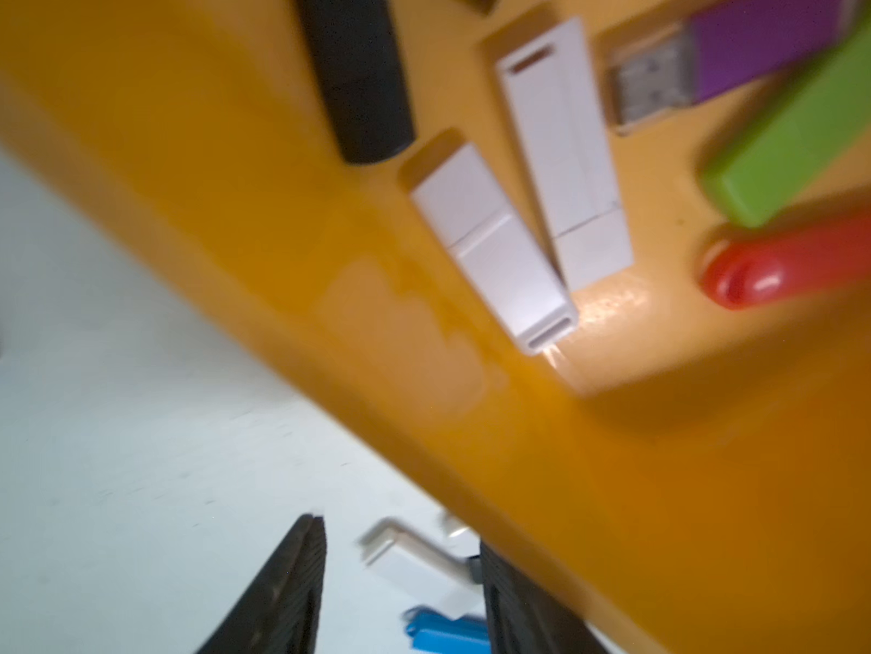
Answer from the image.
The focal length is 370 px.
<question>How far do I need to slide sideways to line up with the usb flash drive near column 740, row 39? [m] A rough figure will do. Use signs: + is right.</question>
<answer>+0.07</answer>
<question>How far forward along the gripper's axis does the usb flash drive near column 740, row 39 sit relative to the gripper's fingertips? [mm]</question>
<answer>28</answer>
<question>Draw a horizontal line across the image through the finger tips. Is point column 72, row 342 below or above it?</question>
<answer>above</answer>
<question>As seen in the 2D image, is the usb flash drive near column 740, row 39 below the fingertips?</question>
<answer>no</answer>
